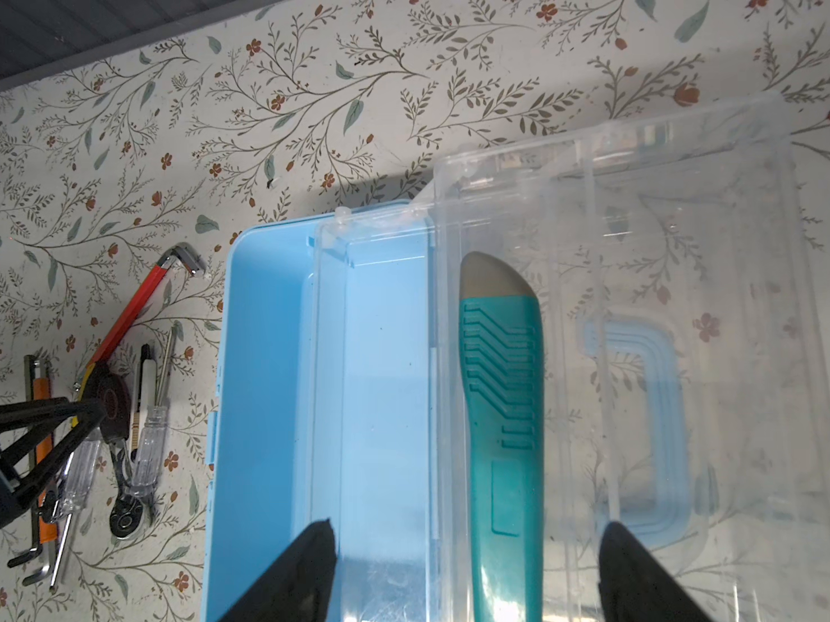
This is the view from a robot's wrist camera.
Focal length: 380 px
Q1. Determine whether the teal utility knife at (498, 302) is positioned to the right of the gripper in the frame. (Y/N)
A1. Y

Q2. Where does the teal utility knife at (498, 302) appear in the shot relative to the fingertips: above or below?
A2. The teal utility knife at (498, 302) appears above the fingertips in the shot.

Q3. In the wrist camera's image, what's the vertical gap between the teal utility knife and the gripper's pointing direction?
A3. Estimate: 2.9 cm up.

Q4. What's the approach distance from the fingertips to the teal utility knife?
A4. 7.5 cm forward.

